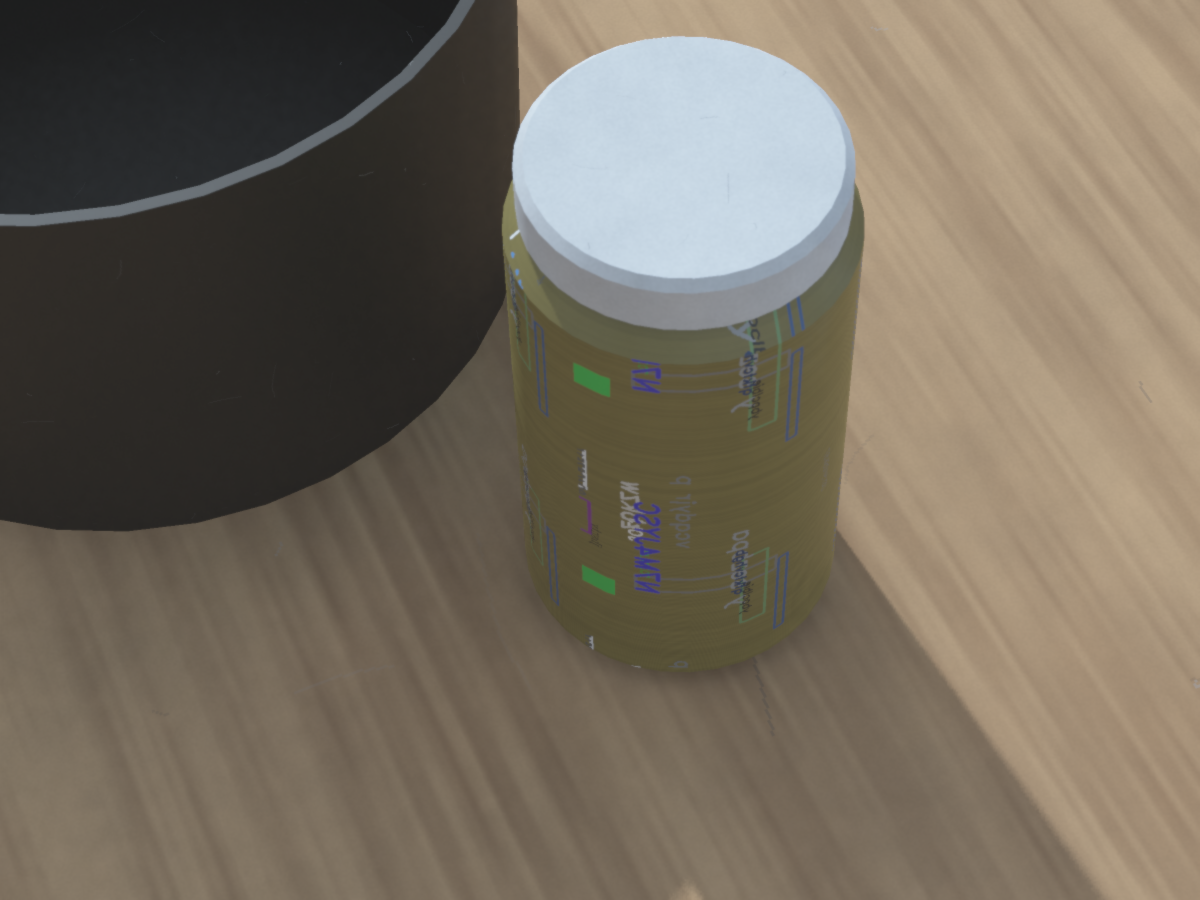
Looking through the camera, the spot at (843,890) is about 22.6 inches away.
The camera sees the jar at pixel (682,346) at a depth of 20.0 inches.
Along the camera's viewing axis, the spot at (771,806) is 23.1 inches out.
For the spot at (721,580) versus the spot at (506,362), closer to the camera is the spot at (721,580).
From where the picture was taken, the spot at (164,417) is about 23.5 inches away.
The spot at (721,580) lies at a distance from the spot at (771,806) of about 2.1 inches.
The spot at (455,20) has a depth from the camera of 22.4 inches.
